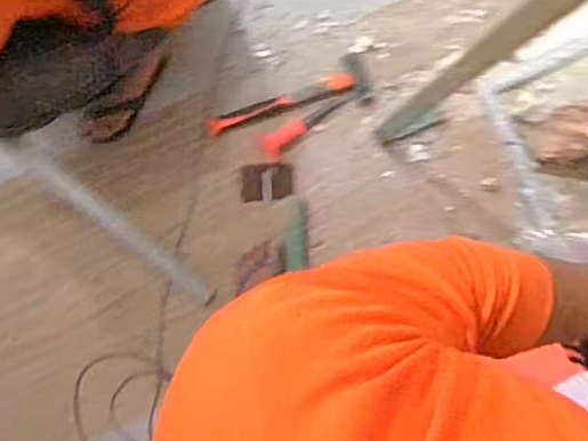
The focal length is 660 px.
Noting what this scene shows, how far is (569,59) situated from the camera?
147.2 centimetres

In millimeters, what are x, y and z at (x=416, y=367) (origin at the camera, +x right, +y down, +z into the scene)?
(51, 63, 287)

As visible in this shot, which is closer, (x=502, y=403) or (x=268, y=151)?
(x=502, y=403)

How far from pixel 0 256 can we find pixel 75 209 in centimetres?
21.0

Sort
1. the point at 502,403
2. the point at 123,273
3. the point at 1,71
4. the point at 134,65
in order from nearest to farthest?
the point at 502,403
the point at 1,71
the point at 134,65
the point at 123,273

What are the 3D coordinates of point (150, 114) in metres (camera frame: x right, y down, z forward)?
(-0.315, -0.231, 1.412)

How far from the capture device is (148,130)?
4.652ft

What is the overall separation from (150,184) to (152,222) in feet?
0.28

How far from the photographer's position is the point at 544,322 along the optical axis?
0.52 m

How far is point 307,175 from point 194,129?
0.27 meters

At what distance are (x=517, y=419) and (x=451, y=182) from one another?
3.922ft

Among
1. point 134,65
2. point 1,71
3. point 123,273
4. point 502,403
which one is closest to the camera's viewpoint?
point 502,403

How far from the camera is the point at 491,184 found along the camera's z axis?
1.45 m

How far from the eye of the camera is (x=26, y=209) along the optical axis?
1.37m

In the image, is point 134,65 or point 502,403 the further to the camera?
point 134,65

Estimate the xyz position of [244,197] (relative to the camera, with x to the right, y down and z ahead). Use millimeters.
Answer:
(-112, -53, 1473)

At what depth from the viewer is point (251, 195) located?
147.2cm

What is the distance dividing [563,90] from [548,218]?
0.944 ft

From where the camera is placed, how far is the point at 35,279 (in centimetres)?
145.6

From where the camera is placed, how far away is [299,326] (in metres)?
0.28

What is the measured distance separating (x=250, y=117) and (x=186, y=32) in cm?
22.9

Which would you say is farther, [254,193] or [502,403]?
[254,193]

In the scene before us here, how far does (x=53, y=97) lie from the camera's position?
1253 millimetres
